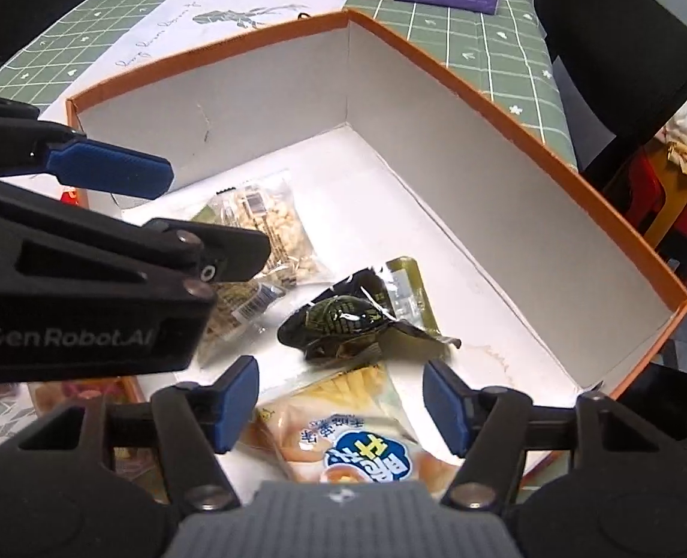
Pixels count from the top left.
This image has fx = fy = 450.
In this image, the depth of the surface at <675, 294> is roughly 16.0 cm.
Between the surface at <645, 235> and the surface at <368, 289>, the lens is nearest to the surface at <368, 289>.
Comparing the surface at <346, 157> with the surface at <107, 444>, the nearer to the camera is the surface at <107, 444>.
Measured in 3D, the distance from the surface at <107, 444> to the surface at <346, 157> is 31.7 cm.
The surface at <59, 352> sits 6.3 cm from the camera.
The distance from the camera to the surface at <322, 161> is 35.4 cm.
